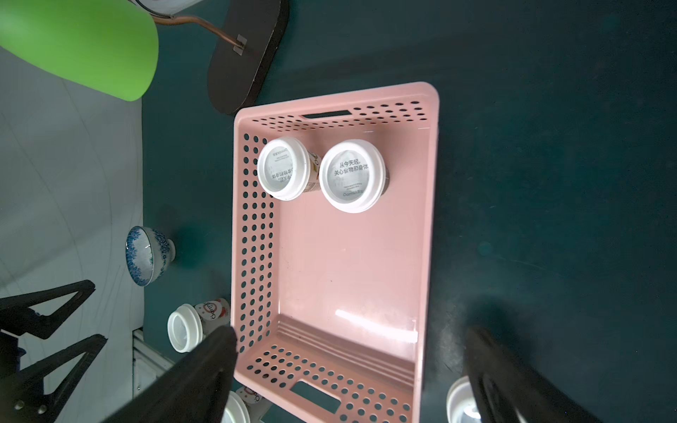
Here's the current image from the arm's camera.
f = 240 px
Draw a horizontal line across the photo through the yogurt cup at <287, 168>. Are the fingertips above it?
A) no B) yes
A)
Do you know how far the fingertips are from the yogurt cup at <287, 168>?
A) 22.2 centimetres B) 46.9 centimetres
A)
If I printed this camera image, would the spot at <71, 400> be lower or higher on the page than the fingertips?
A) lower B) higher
A)
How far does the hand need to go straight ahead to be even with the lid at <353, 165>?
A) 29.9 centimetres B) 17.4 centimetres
B)
